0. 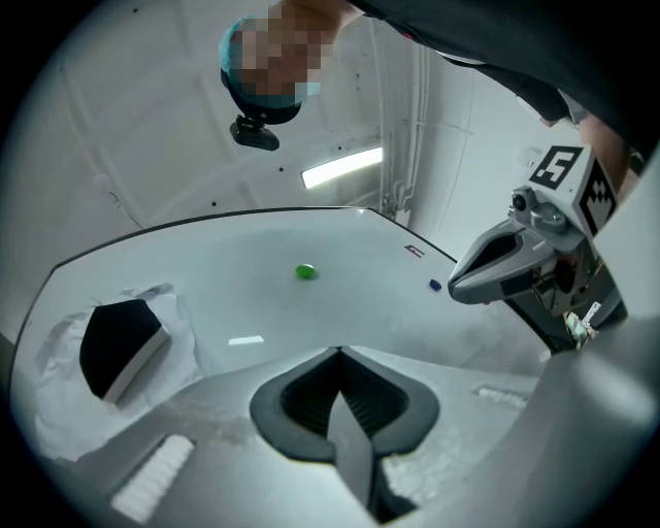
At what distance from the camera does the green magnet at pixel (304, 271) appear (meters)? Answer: 0.243
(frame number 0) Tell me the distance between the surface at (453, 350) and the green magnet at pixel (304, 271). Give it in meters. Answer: 0.260
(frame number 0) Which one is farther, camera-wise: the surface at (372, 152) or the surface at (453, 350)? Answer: surface at (372, 152)
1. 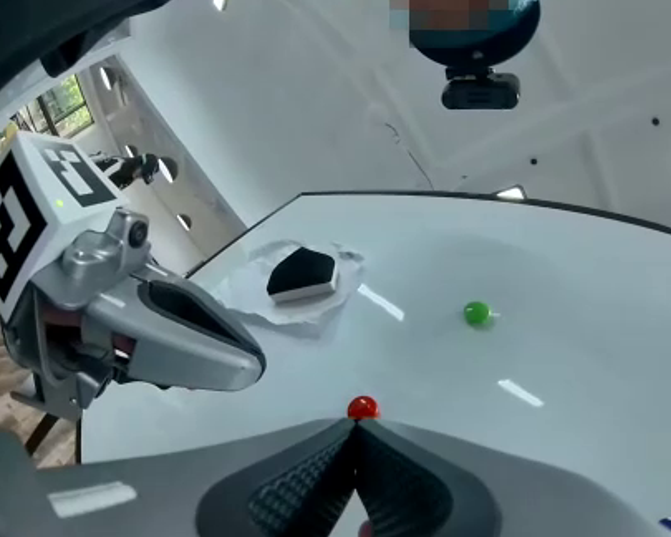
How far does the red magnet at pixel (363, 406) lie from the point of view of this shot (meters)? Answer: 0.209
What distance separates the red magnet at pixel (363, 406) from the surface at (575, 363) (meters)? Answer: 0.208
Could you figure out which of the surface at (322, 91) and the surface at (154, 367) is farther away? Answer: surface at (322, 91)
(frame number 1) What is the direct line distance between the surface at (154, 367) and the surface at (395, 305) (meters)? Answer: 0.260
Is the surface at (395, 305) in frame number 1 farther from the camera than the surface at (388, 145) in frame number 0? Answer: no
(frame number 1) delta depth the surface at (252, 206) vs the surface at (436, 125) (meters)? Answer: 1.612
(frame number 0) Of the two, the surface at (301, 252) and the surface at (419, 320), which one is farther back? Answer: surface at (301, 252)
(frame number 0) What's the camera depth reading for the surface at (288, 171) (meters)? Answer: 2.086
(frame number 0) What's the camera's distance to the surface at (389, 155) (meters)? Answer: 2.372
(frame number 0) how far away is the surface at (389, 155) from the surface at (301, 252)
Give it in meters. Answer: 3.058
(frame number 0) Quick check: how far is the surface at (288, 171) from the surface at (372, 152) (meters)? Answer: 1.241
